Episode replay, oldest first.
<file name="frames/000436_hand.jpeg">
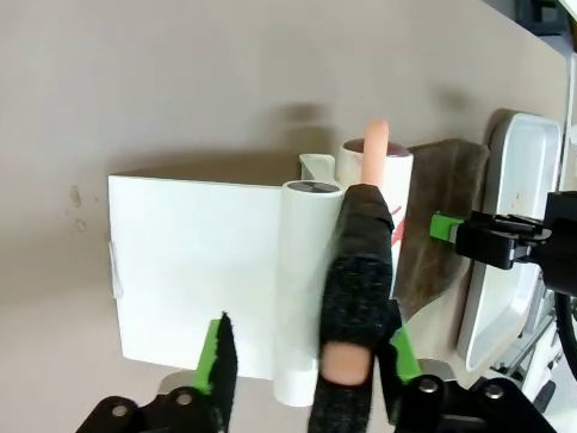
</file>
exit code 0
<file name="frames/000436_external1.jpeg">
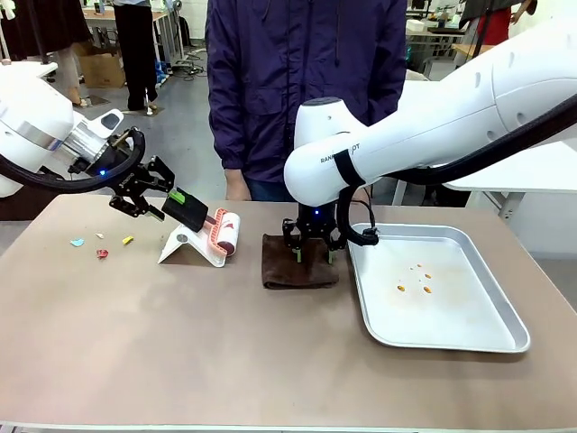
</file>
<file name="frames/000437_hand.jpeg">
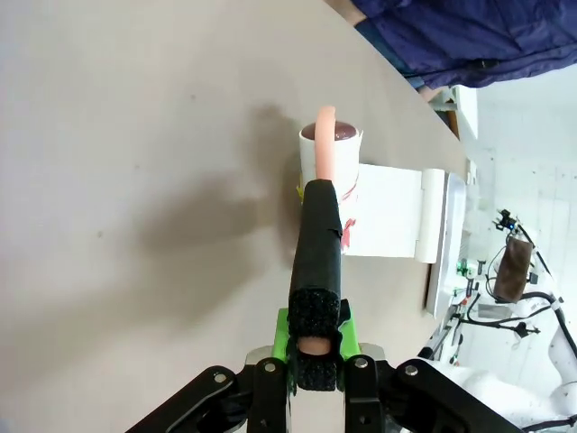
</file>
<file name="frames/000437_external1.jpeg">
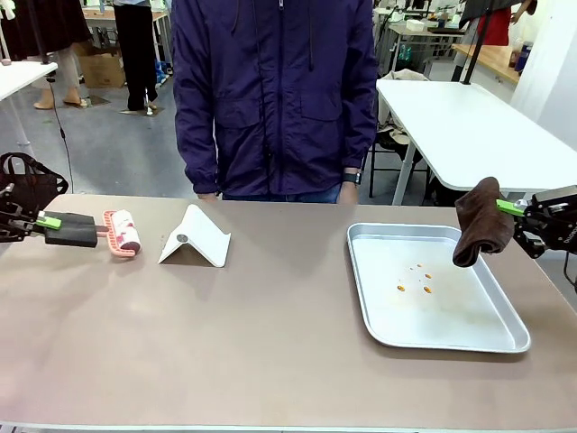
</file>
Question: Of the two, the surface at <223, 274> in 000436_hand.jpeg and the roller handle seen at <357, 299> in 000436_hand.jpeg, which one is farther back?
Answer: the surface at <223, 274> in 000436_hand.jpeg

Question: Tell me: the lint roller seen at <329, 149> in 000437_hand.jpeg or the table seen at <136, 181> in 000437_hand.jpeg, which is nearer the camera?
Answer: the table

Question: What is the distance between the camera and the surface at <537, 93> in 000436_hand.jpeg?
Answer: 59.3 centimeters

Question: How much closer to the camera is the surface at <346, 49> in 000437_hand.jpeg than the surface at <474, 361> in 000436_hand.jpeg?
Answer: 26.2 centimeters

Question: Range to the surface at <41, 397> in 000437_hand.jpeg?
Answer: 12.1 centimeters

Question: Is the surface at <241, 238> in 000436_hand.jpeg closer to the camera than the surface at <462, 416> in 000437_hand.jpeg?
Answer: no

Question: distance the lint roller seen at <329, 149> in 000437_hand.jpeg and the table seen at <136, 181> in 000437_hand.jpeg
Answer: 12.0 centimeters

